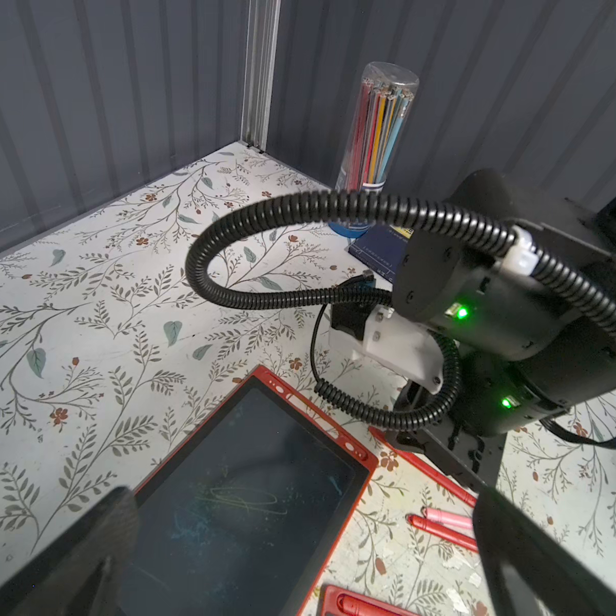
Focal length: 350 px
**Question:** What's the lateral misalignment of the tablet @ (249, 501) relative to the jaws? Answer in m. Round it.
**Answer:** left: 0.04m

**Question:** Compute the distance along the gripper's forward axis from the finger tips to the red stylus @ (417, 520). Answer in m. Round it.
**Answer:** 0.12m

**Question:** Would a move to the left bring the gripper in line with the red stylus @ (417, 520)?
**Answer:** no

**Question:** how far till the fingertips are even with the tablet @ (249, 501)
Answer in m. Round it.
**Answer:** 0.12m

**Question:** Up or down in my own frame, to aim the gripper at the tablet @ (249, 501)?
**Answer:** down

